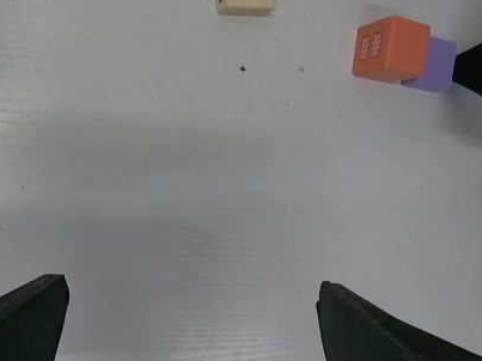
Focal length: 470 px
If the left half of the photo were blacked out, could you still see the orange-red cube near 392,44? yes
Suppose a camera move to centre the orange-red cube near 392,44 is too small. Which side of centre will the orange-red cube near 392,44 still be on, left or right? right
